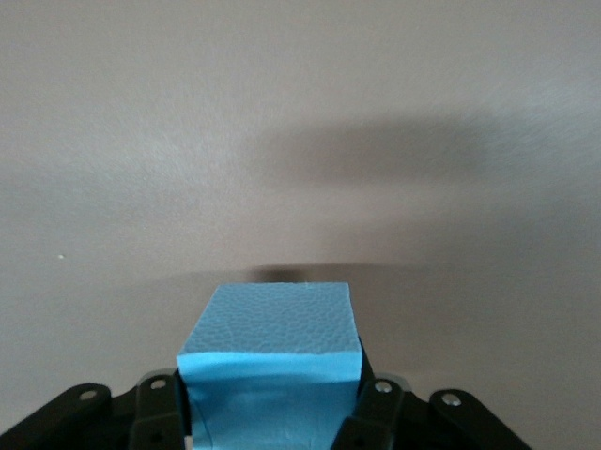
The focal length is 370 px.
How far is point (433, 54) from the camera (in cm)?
16.9
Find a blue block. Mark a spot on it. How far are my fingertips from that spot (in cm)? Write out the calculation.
Where the fingertips would meet: at (280, 366), depth ~ 16.4 cm
Blue block: at (269, 360), depth ~ 11.1 cm
Ahead = object depth - fingertip depth = 11.1 - 16.4 = -5.3 cm
Right of the fingertips ~ 0.0 cm
Down from the fingertips ~ -2.2 cm
Distance = sqrt(ahead**2 + right**2 + down**2) = sqrt((-5.3)**2 + 0.0**2 + (-2.2)**2) = 5.7 cm
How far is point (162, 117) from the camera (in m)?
0.180
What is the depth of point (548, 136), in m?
0.175
